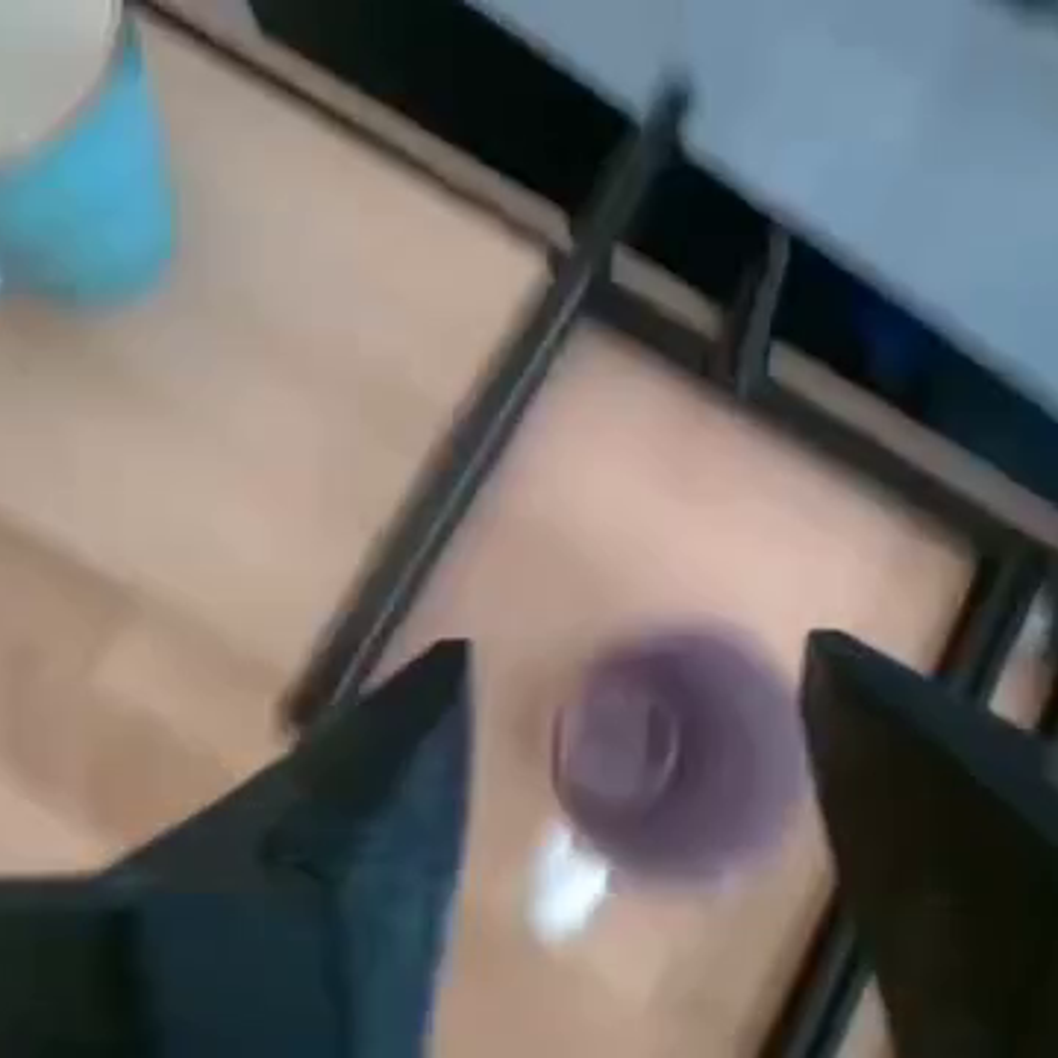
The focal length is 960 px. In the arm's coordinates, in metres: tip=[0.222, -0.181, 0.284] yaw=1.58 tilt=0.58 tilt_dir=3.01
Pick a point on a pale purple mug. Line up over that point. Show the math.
Pale purple mug: at (671, 747)
Where the gripper would land: (505, 725)
Gap right in the picture ≈ 0.048 m
Gap up in the picture ≈ -0.007 m
Picture right, in the arm's axes = (cos(yaw), sin(yaw)) = (cos(1.58), sin(1.58)) = (-0.009, 1.000)
Picture up, in the arm's axes = (-sin(yaw), cos(yaw)) = (-1.000, -0.009)
Move = gap right · picture right + gap up · picture up = 0.048 · (-0.009, 1.000) + (-0.007) · (-1.000, -0.009) = (0.007, 0.048) m
Goal = tip + move = (0.222, -0.181) + (0.007, 0.048) = (0.229, -0.133) m
Length of the move = √(0.007² + 0.048²) = 0.049 m
Lined up before moving (within 0.02 m)? 0.049 ≥ 0.02, so no
